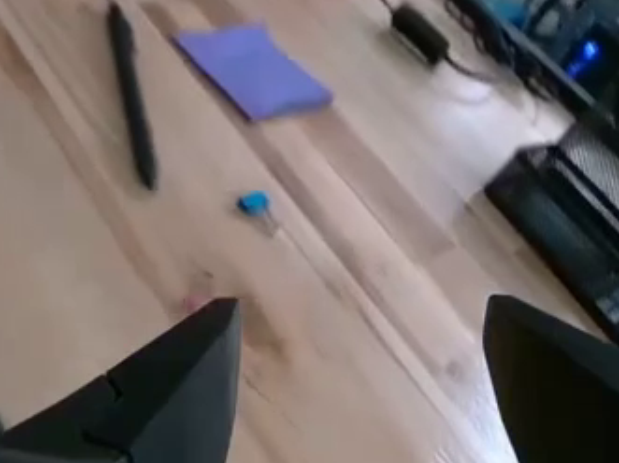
(1) What horizontal-and-vertical displacement aligns the gripper with the black pen @ (118, 23)? Measure in inches. No need to be exact.
Solution: Just 5 inches left and 2 inches up.
